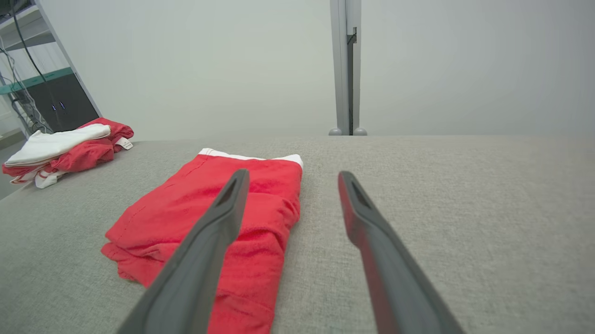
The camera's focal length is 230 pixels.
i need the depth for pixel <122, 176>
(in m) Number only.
0.36
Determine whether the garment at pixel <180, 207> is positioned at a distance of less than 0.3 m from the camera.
Yes.
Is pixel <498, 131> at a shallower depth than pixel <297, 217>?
No.
